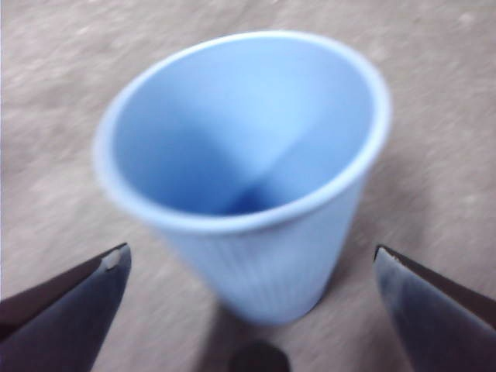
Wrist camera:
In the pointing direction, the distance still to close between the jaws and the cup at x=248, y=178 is 4.7 centimeters.
